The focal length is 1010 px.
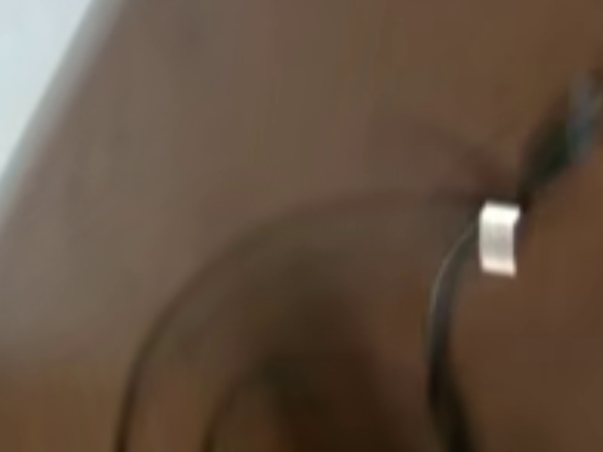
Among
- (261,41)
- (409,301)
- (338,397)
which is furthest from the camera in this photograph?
(261,41)

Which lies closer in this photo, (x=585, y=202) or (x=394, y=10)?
(x=585, y=202)

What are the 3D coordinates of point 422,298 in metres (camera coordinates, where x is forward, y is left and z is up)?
(0.390, -0.048, -0.029)

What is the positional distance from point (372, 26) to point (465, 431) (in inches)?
6.77

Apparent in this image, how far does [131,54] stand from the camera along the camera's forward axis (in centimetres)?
64.4

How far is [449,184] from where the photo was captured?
379mm

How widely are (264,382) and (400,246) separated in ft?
0.410

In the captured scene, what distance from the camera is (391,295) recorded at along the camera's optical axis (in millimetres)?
406

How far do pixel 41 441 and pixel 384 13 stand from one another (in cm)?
49.7

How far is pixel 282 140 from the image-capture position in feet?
1.586

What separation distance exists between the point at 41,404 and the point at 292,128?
402mm

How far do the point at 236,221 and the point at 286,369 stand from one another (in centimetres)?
8.8

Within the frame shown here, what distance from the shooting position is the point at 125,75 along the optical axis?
648 mm

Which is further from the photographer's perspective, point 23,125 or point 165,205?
point 23,125

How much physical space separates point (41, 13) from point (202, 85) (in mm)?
201

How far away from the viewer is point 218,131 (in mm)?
540

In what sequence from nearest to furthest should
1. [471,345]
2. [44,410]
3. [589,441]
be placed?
[589,441], [471,345], [44,410]

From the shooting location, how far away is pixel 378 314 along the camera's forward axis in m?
0.414

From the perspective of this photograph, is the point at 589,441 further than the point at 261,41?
No

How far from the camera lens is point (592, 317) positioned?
314 millimetres

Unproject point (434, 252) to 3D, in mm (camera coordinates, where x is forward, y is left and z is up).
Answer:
(384, -52, -10)

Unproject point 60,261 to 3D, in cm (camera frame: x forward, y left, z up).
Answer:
(74.4, 17.1, -2.7)

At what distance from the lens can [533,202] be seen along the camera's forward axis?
1.116 feet
